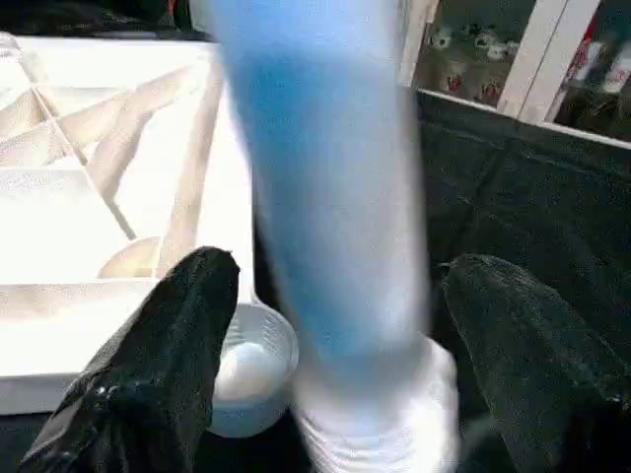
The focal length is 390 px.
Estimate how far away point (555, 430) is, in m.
0.063
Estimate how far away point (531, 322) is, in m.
0.071
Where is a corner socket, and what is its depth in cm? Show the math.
Pixel: (247, 370)
Opposite edges: (242, 438), (269, 308)
Apparent size = sqrt((269 - 242)^2 + (438 - 308)^2) = 133 px
True size ≈ 5.9 cm
Depth = focal length * true size / apparent size = 390 * 5.9 / 133 = 17.3 cm
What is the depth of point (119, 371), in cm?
6.0
